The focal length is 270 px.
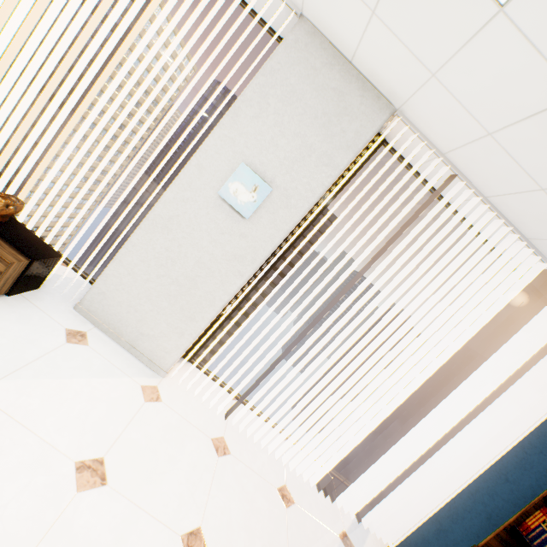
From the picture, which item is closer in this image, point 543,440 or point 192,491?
point 192,491

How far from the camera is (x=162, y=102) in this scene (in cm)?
7706

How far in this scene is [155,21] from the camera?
5700 cm

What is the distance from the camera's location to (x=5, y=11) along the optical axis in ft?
177

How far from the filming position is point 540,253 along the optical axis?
89.4 inches

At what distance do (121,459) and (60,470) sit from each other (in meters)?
0.34

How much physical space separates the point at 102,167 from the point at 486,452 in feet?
306

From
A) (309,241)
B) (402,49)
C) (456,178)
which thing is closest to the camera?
(402,49)

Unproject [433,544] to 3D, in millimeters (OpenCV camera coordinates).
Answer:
(1492, 2519, 2547)

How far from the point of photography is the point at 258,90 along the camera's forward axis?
6.93ft

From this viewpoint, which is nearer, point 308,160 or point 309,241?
point 308,160

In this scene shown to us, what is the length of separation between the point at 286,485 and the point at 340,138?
10.1 feet

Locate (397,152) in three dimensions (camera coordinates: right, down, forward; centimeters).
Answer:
(118, -115, 260)

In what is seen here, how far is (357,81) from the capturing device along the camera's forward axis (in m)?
2.09

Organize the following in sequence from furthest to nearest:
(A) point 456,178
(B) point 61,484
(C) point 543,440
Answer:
(C) point 543,440, (A) point 456,178, (B) point 61,484

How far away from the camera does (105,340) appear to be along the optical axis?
2.38 m

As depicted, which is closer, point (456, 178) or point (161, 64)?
point (456, 178)

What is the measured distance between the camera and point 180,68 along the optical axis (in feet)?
240

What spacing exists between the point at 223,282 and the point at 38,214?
293 feet

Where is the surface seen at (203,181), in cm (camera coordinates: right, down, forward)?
(-57, -75, 223)

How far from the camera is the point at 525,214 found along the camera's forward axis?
6.66 ft

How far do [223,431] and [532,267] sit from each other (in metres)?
3.24

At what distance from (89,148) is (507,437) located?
85772 millimetres
